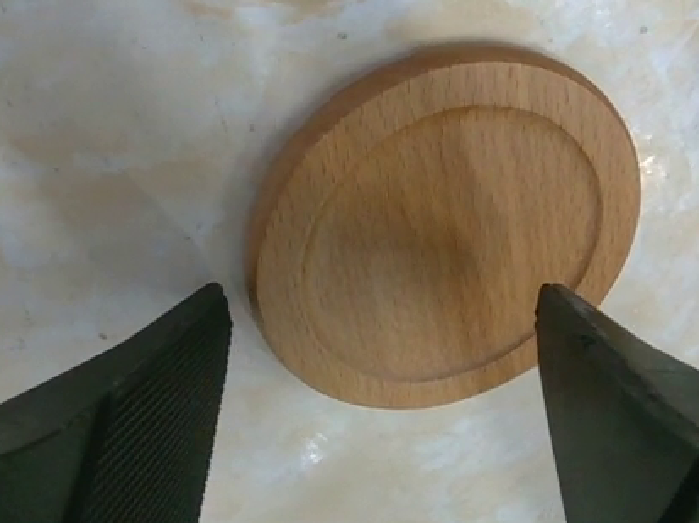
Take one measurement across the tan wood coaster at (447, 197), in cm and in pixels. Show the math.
Physical size ≈ 8.7 cm
Edge pixels: (292, 368), (586, 80)
Size in the image = √((586 − 292)² + (368 − 80)²) = 412 px
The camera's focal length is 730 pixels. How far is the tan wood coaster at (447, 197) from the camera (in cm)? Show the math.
Depth = focal length × physical size ÷ size in the image = 730 × 8.7 ÷ 412 = 15.4 cm
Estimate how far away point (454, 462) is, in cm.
20.5
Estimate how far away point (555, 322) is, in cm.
13.2
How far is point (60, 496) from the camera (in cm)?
7.0
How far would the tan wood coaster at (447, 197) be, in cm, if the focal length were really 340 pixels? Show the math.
Depth = focal length × physical size ÷ size in the image = 340 × 8.7 ÷ 412 = 7.2 cm
